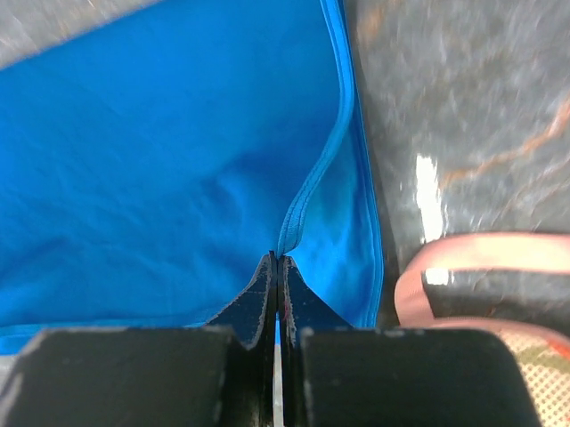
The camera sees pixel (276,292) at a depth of 10 cm.
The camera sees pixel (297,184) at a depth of 23 cm.
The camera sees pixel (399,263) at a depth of 22 cm.
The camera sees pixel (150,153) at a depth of 26 cm.
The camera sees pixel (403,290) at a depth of 21 cm.
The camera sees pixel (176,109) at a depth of 24 cm.
